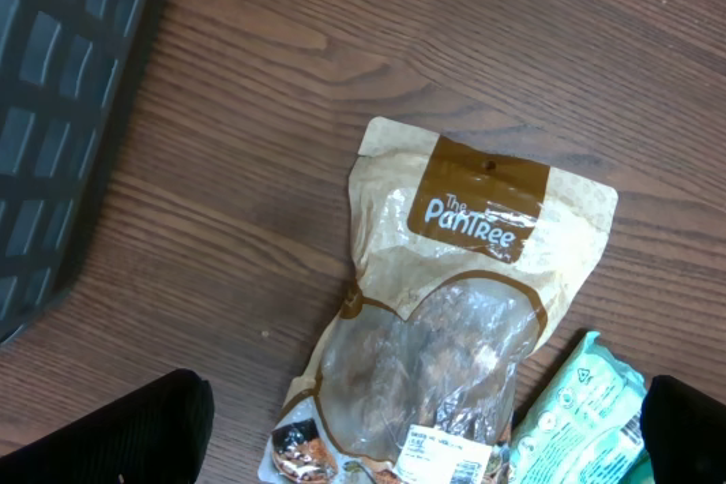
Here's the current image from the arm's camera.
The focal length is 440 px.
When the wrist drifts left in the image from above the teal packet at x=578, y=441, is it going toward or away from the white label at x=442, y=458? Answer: toward
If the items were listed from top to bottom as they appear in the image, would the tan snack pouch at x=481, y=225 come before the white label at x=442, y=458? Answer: yes
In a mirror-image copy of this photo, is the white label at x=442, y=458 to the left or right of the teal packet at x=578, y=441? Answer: right
